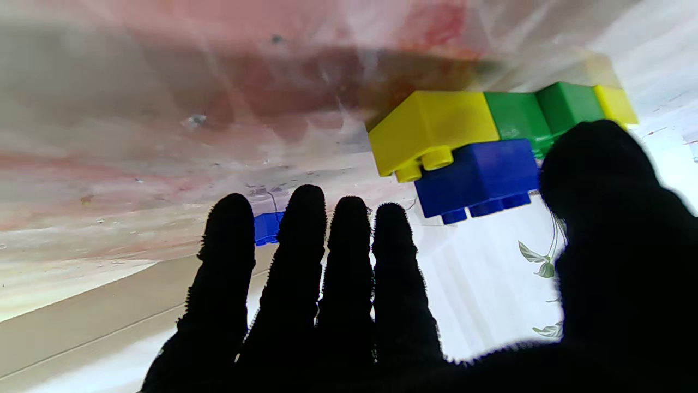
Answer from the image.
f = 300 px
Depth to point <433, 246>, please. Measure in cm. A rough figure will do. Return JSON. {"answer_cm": 65}
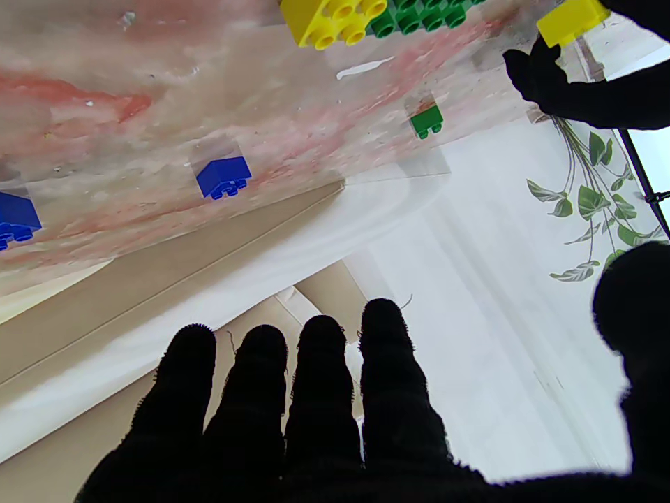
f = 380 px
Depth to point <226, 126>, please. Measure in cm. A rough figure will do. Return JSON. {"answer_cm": 25}
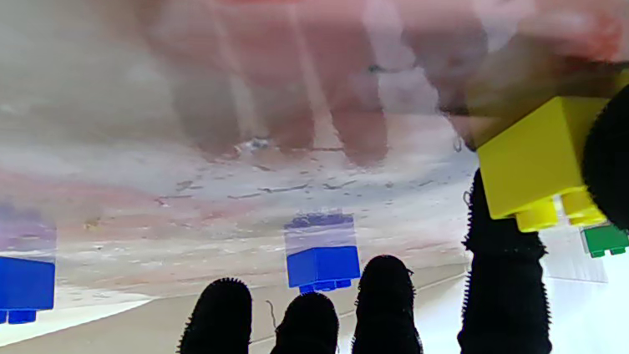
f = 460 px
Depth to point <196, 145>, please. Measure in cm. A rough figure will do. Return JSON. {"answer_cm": 10}
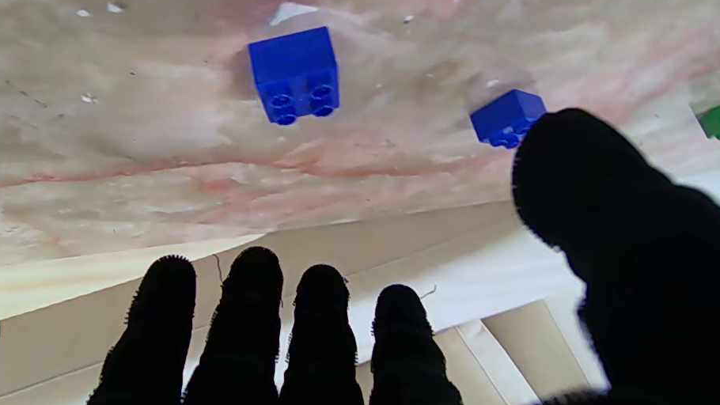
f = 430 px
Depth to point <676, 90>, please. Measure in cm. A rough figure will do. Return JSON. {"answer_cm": 33}
